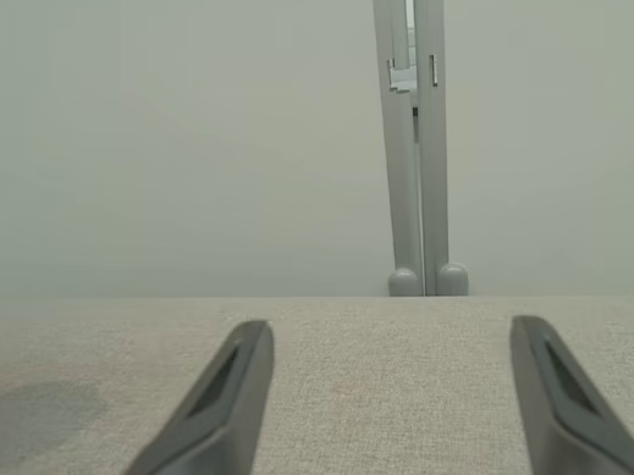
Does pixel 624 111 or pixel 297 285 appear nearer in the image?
pixel 624 111

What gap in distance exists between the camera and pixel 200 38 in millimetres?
692

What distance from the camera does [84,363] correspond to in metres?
0.41

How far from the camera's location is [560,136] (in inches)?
25.46

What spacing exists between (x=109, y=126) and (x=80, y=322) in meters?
0.35

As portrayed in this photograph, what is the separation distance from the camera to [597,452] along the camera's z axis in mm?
75

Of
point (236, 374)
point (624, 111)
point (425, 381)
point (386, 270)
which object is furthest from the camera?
point (386, 270)

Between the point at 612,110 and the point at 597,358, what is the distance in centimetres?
37.9

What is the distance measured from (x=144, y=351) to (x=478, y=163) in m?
0.44

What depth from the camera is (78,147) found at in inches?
30.39

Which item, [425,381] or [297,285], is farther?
[297,285]

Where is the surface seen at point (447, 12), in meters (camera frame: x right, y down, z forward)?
(0.136, -0.231, 0.631)

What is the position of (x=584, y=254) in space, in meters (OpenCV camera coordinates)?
(0.318, 0.020, 0.689)

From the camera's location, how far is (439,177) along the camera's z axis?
69.9cm

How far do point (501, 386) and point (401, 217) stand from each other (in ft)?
1.37

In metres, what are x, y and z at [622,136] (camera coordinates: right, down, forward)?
(0.328, -0.109, 0.629)

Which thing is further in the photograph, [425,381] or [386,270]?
[386,270]

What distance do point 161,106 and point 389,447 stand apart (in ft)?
1.82

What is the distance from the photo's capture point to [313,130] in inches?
27.91

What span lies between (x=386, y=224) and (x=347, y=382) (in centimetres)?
40.9

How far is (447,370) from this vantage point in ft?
1.14

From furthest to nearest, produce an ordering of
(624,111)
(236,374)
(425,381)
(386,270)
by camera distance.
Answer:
(386,270) > (624,111) > (425,381) > (236,374)

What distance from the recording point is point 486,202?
69.8 centimetres
